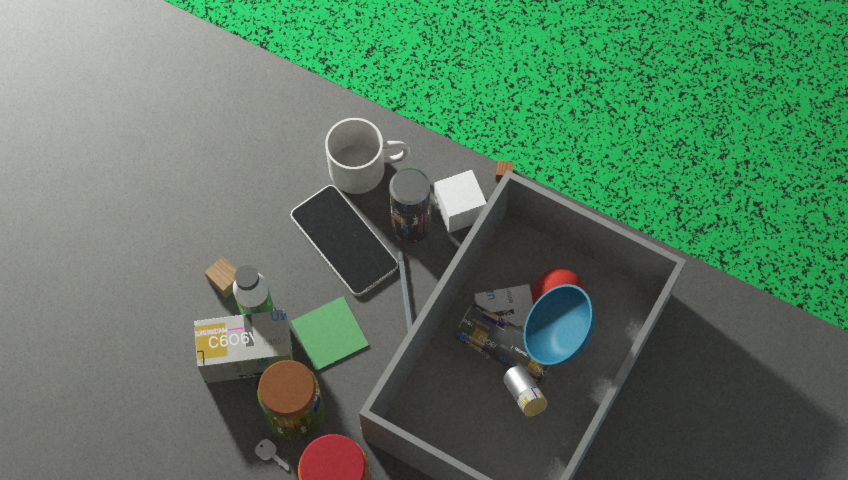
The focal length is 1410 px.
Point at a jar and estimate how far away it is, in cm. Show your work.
Position in the image: (291, 400)
Opposite edges: (262, 410), (319, 390)
Apparent size = sqrt((319 - 262)**2 + (410 - 390)**2) = 60 px
True size ~ 7.5 cm
Depth = focal length * true size / apparent size = 1410 * 7.5 / 60 = 176.2 cm
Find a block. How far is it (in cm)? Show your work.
Position in the image: (459, 200)
Opposite edges: (439, 208), (481, 193)
Apparent size = sqrt((481 - 439)**2 + (208 - 193)**2) = 45 px
True size ~ 6.1 cm
Depth = focal length * true size / apparent size = 1410 * 6.1 / 45 = 191.1 cm
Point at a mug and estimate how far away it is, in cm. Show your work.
Position in the image: (359, 155)
Opposite edges: (333, 126), (382, 176)
Apparent size = sqrt((382 - 333)**2 + (176 - 126)**2) = 70 px
True size ~ 9.6 cm
Depth = focal length * true size / apparent size = 1410 * 9.6 / 70 = 193.4 cm
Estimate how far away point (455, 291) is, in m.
1.881
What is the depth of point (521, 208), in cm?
190.6
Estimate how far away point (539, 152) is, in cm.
297.2
